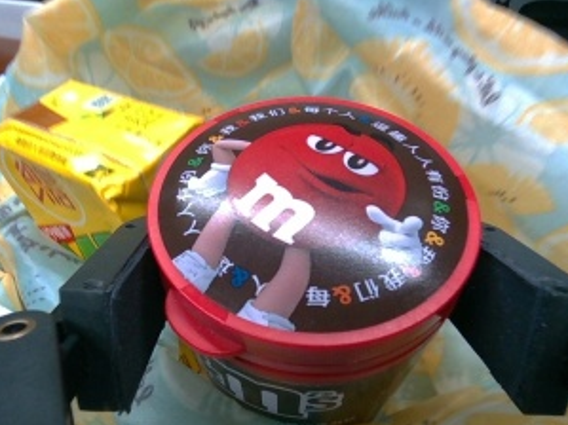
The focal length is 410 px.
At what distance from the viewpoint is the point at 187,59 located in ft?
0.61

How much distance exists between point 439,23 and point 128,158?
4.43 inches

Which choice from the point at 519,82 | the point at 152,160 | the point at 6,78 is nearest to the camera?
the point at 152,160

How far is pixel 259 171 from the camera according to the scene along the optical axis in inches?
3.34

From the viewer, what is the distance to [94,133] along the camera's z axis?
0.12 meters

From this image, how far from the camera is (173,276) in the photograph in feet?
0.23

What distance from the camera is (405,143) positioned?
91mm

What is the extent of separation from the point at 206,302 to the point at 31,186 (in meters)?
0.10

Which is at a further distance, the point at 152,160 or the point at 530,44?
the point at 530,44

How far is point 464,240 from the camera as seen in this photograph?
0.08m

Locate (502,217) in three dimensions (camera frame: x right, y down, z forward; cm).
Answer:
(7.8, 0.2, 15.1)

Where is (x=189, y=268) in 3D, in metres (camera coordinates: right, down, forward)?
(-0.017, 0.010, 0.071)

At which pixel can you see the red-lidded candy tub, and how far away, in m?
(308, 243), 0.074 m

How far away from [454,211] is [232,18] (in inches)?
5.47

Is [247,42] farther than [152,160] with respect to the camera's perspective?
Yes

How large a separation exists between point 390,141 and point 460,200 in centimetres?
2.0

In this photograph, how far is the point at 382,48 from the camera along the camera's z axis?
145mm

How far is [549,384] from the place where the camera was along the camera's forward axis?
0.07m
